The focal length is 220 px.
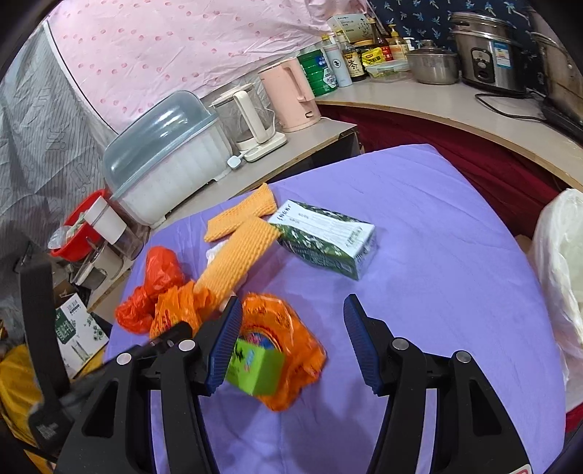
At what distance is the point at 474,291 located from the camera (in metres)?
0.163

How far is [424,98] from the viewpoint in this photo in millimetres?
408

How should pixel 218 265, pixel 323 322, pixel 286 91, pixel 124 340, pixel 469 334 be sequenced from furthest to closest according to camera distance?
pixel 286 91
pixel 124 340
pixel 218 265
pixel 323 322
pixel 469 334

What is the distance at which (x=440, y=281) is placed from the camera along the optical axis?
0.611 feet

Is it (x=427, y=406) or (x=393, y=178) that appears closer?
(x=427, y=406)

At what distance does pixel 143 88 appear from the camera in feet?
1.632

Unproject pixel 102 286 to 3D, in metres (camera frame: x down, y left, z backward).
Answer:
(0.137, 0.643, -0.550)

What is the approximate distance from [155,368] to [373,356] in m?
0.082

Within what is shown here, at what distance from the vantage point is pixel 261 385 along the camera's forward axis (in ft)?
0.474

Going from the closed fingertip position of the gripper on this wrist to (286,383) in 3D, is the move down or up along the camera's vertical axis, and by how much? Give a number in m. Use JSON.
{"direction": "down", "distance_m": 0.075}

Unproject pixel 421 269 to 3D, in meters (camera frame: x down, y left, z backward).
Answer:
(0.025, -0.130, -0.203)

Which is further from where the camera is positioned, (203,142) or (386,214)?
(203,142)

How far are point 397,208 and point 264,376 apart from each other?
245mm

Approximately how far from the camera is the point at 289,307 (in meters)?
0.215

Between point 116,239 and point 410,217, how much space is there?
674 mm

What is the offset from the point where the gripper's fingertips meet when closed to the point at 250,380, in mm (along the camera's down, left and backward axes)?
(63, 32, -14)

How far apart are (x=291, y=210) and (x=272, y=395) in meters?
0.200

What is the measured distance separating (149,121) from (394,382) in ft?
2.442

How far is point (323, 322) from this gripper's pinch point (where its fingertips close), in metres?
0.094

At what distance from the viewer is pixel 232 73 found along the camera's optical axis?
622 millimetres

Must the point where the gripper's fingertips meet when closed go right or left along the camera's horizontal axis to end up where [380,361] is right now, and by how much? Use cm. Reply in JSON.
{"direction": "right", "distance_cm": 3.0}

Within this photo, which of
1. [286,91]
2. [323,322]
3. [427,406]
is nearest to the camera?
[427,406]

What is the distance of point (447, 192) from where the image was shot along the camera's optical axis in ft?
0.821

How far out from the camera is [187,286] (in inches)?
8.26

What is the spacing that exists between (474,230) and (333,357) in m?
0.212

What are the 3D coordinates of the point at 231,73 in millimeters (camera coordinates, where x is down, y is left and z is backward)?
(-618, 221, -621)

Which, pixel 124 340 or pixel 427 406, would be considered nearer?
pixel 427 406
